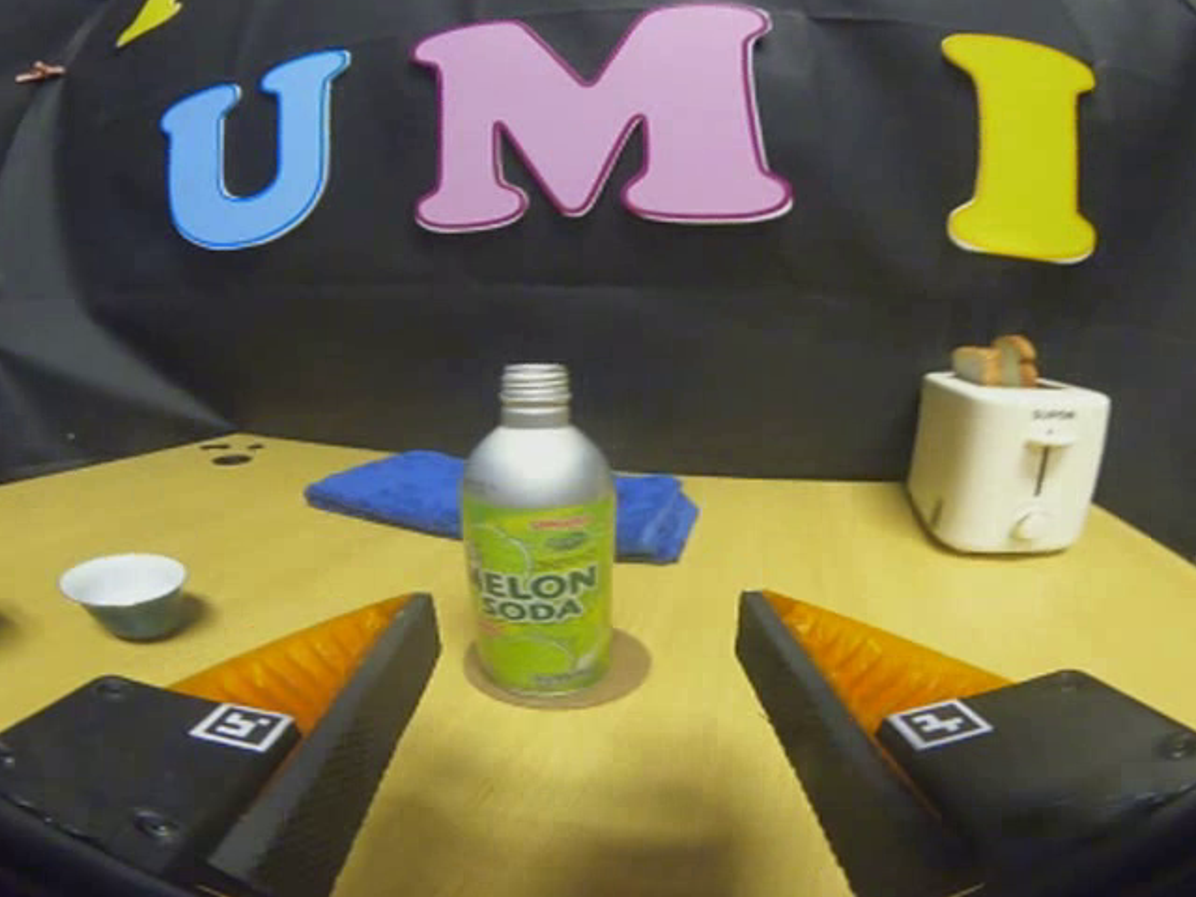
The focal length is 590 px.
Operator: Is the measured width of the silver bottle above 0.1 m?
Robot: no
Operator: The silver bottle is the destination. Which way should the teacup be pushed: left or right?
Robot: right
